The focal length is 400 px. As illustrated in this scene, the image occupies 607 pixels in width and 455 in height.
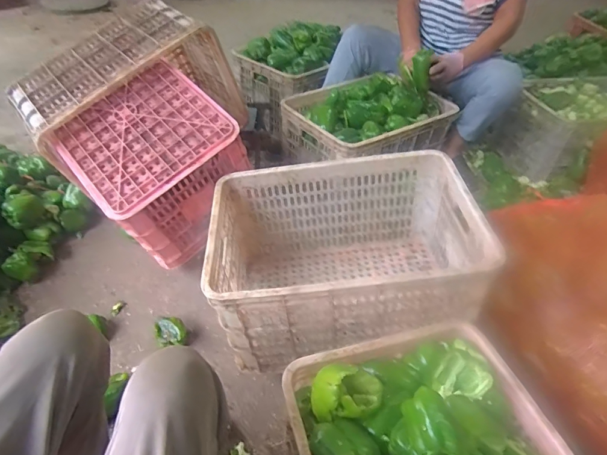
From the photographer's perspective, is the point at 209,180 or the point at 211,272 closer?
the point at 211,272

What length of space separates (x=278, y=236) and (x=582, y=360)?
751mm

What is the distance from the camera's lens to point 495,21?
1.48 metres

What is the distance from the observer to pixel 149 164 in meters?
0.94

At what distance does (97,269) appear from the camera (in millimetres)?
1248

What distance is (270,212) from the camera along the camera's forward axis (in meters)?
1.07

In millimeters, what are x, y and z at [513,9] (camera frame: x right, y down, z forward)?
(778, -804, 1482)

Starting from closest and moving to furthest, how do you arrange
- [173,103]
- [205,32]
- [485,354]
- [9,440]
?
[9,440] < [485,354] < [173,103] < [205,32]

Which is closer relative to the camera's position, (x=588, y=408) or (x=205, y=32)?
(x=588, y=408)

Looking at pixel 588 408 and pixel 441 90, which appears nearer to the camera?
pixel 588 408

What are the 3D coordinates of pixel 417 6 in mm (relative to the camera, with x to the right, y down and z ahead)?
(467, -908, 1650)

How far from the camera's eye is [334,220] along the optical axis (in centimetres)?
112.3

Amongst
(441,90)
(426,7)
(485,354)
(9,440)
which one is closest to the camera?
(9,440)

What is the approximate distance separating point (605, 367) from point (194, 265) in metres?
1.00

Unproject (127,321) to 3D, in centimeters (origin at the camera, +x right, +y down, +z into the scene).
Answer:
(-47.2, 25.2, 107.7)

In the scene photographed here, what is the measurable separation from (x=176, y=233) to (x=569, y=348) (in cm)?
93.7

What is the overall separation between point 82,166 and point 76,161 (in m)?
0.02

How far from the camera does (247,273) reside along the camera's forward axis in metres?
1.11

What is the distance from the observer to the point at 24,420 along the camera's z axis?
1.409ft

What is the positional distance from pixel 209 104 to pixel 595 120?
165.1 centimetres

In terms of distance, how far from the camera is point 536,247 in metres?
1.04

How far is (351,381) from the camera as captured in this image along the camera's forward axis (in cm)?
61.5

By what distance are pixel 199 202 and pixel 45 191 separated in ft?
2.19
